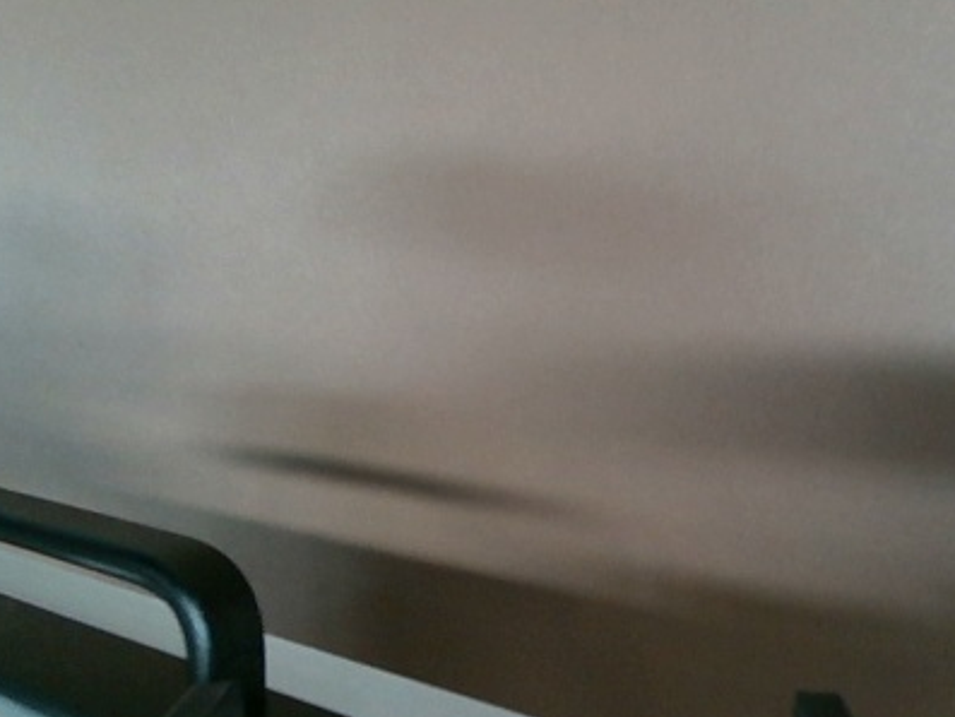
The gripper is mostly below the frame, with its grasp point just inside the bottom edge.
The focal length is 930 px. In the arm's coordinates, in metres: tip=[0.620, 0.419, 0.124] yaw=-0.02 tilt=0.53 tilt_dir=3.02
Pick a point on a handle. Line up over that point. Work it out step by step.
Handle: pixel (80, 544)
Going straight down, the gripper lands at: (765, 547)
Offset right in the image ≈ -0.079 m
Offset up in the image ≈ 0.027 m
Image right, in the arm's axes = (cos(yaw), sin(yaw)) = (cos(-0.02), sin(-0.02)) = (1.000, -0.020)
Image up, in the arm's axes = (-sin(yaw), cos(yaw)) = (0.020, 1.000)
Move = offset right × image right + offset up × image up = -0.079 × (1.000, -0.020) + 0.027 × (0.020, 1.000) = (-0.078, 0.029) m
Target = tip + move = (0.620, 0.419) + (-0.078, 0.029) = (0.542, 0.448) m
Length of the move = √((-0.078)² + 0.029²) = 0.083 m
Lined up before moving (within 0.02 m)? 0.083 ≥ 0.02, so no
